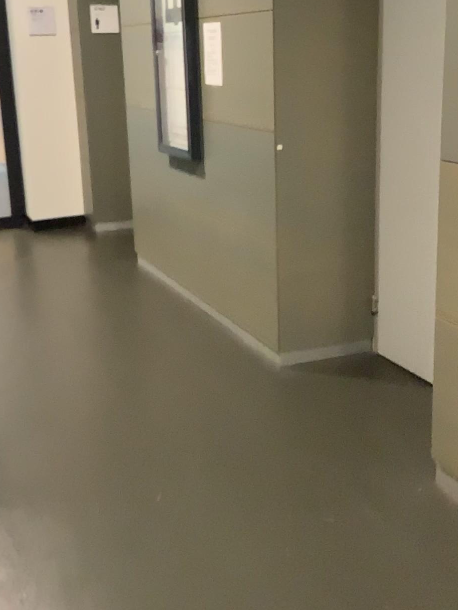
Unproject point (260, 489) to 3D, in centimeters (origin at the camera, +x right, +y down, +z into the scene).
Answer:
(11, 61, 274)

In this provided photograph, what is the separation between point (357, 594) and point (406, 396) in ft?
4.24

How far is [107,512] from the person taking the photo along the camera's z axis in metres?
2.63

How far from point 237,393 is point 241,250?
0.73 m

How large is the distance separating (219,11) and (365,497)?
2294mm

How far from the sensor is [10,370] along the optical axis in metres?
3.79

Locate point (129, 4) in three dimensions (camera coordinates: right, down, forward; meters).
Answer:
(-0.60, -1.82, 4.72)

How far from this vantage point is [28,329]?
14.2 feet

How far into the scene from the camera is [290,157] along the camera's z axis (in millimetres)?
3413

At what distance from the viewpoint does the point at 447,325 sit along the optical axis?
8.20 ft

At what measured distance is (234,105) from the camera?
12.0 feet

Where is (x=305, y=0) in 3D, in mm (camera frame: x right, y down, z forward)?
(319, -1266, 3228)

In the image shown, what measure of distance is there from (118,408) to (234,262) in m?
0.98

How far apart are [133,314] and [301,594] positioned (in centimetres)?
251

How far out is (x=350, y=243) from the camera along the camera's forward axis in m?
3.68

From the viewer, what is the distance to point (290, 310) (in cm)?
361

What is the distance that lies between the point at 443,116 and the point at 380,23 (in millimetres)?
1175

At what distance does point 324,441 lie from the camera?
10.0 ft
